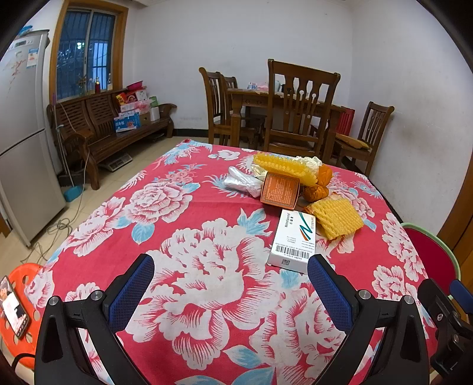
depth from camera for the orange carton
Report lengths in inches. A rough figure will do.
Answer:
10 inches
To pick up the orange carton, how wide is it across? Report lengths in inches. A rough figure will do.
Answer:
2 inches
